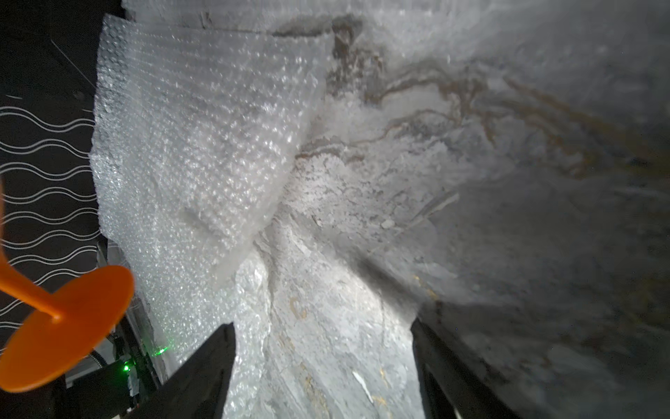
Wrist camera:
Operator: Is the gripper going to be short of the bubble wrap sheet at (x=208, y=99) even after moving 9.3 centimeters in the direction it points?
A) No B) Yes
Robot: B
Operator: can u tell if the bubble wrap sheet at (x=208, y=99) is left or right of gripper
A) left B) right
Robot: A
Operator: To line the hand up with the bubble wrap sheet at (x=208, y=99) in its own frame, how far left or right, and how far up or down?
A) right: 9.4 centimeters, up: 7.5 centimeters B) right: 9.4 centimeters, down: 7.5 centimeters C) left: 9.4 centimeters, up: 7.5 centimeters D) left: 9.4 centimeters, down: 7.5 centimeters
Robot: C
